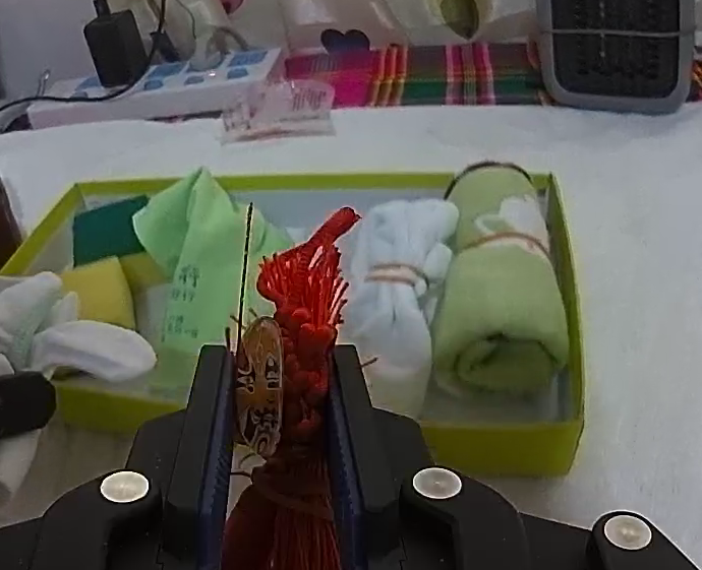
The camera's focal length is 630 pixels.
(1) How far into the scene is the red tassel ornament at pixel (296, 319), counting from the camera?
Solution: 0.125 metres
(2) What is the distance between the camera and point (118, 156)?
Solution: 0.446 metres
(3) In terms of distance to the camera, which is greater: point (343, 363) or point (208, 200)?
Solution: point (208, 200)
